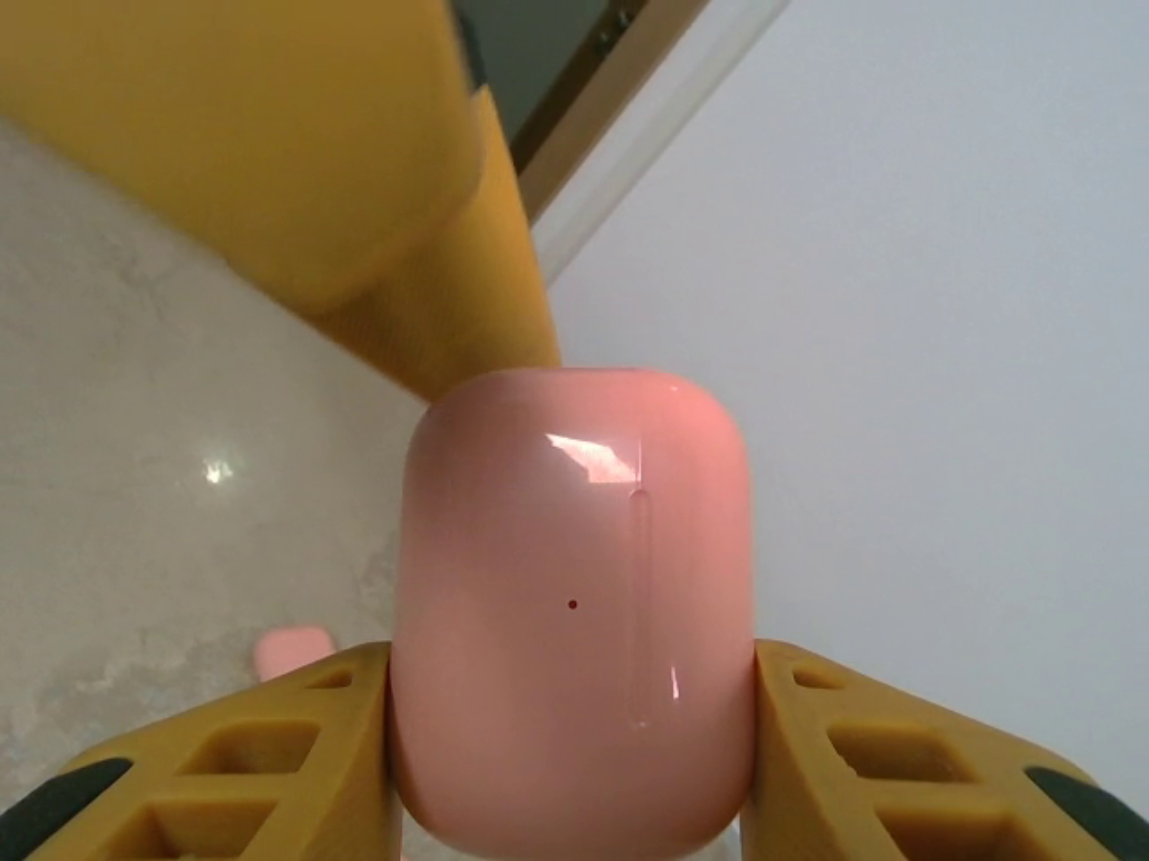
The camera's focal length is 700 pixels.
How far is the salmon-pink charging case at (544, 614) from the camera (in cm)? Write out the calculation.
Actual size ≈ 4.1 cm
Endpoints: (397, 614), (751, 614)
Apparent size = 751 - 397 = 354 px
Depth = focal length * actual size / apparent size = 700 * 4.1 / 354 = 8.1 cm
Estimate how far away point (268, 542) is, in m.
0.45
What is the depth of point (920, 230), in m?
0.52
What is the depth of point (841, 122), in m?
0.55
